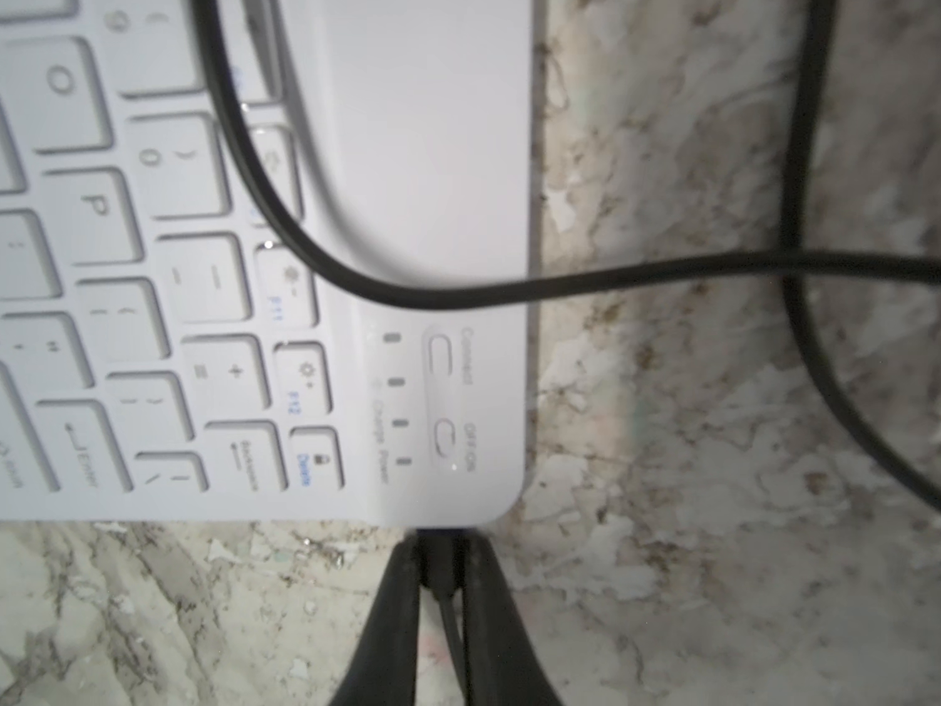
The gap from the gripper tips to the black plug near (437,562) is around 0.4cm.
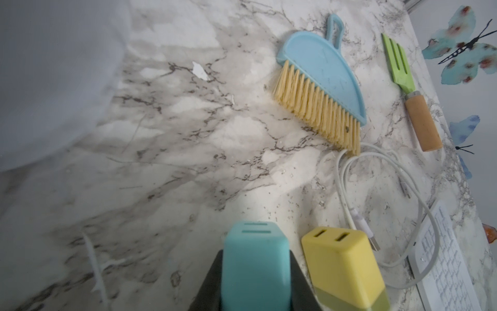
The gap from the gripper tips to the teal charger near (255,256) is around 3.3cm.
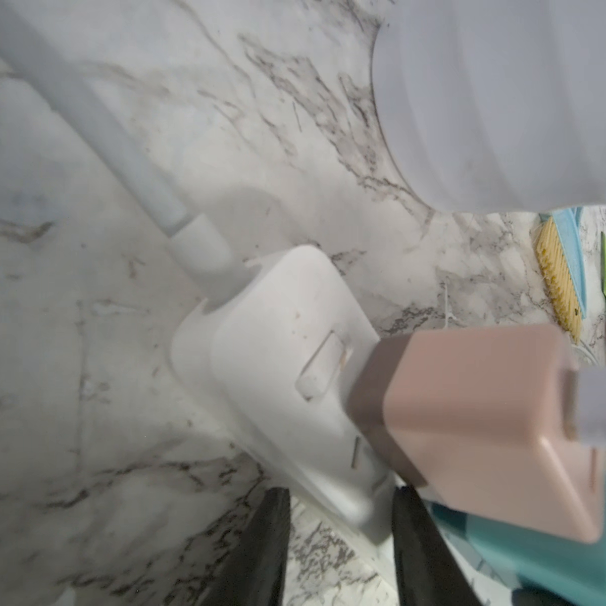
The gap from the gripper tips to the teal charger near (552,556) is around 5.3cm.
